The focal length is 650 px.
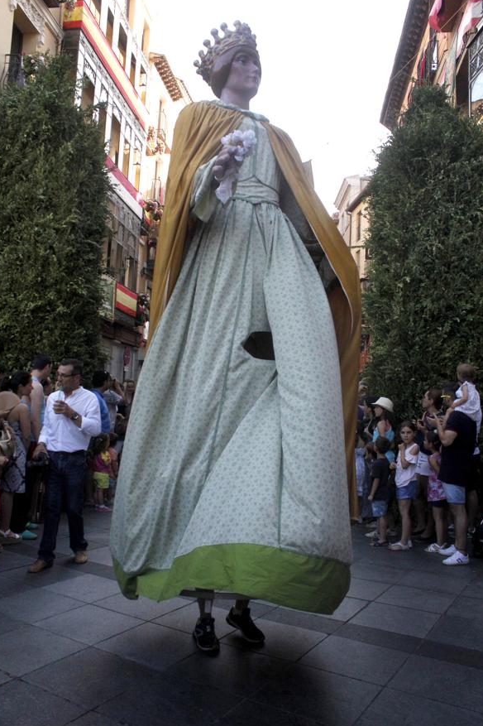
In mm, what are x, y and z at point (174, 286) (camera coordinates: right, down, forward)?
(-309, -353, 3035)

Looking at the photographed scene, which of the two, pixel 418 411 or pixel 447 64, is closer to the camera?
pixel 418 411

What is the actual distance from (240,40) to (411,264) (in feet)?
20.2

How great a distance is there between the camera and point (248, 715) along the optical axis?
2.30 metres

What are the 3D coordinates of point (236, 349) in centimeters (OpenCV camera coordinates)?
(-2, -6, 277)

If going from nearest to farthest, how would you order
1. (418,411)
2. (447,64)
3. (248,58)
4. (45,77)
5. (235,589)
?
(235,589)
(248,58)
(418,411)
(45,77)
(447,64)

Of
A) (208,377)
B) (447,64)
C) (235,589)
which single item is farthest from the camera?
(447,64)

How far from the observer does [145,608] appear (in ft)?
11.9

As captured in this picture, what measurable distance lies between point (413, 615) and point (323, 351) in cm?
234

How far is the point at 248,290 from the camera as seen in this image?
9.53 feet

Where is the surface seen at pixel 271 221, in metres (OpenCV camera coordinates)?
(0.14, -0.66, 3.05)

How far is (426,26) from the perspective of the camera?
22.4 metres

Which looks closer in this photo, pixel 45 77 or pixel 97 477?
pixel 97 477

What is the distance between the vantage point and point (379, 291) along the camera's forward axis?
371 inches

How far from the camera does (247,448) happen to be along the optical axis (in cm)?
250

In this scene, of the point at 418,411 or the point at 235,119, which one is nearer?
the point at 235,119

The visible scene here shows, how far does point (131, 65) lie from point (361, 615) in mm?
26931

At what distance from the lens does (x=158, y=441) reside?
2.84m

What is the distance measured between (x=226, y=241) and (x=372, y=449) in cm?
563

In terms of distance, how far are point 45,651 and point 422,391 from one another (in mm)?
6962

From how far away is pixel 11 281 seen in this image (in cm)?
1062

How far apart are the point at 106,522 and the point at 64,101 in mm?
7256

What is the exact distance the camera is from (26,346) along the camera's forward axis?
1066cm
